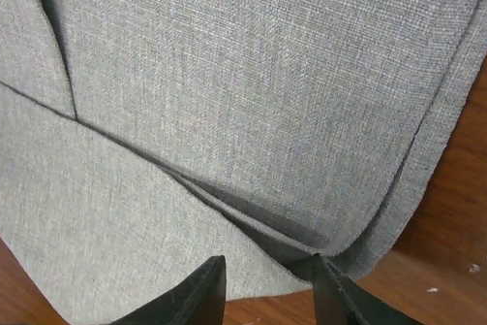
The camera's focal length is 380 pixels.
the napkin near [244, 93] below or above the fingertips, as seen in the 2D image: above
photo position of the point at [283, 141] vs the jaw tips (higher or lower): higher
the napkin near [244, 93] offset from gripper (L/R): 10 millimetres to the left
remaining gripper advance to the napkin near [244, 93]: 55 millimetres
